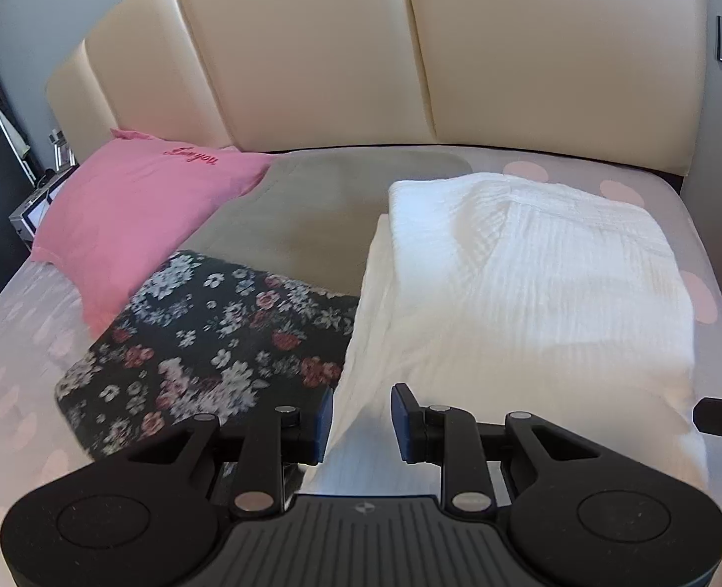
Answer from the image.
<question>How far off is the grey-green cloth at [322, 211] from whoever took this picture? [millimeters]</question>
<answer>404</answer>
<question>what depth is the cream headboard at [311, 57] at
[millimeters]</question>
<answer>585</answer>
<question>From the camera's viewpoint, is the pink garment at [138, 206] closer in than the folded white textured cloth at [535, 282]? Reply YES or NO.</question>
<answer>NO</answer>
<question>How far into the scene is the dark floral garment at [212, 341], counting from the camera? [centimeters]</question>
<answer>28.6</answer>
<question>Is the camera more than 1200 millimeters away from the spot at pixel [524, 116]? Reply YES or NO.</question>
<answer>NO</answer>
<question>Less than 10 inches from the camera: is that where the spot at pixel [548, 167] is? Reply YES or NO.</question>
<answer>NO</answer>
